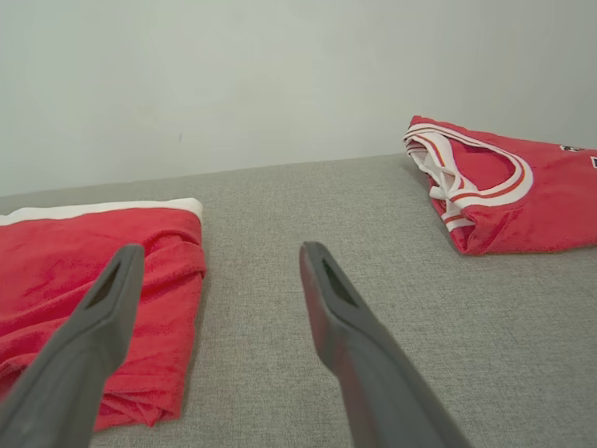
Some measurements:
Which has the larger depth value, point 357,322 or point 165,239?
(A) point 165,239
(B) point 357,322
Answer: (A) point 165,239
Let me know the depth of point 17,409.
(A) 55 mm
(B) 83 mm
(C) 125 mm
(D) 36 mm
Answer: (A) 55 mm
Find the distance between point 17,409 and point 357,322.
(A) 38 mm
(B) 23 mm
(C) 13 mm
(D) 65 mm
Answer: (D) 65 mm
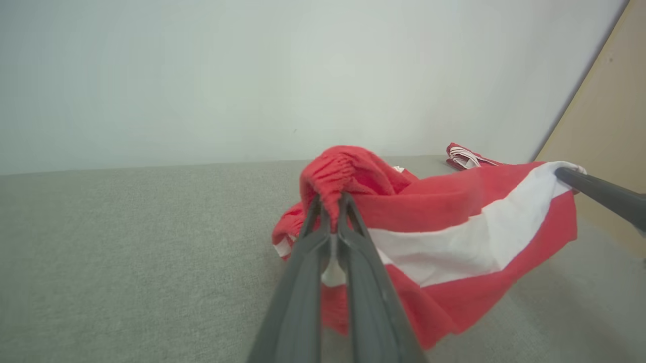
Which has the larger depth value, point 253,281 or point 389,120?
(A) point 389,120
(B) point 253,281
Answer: (A) point 389,120
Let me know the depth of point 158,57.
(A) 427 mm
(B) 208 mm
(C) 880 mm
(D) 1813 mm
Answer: (A) 427 mm
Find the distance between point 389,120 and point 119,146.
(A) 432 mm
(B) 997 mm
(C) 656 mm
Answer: (C) 656 mm
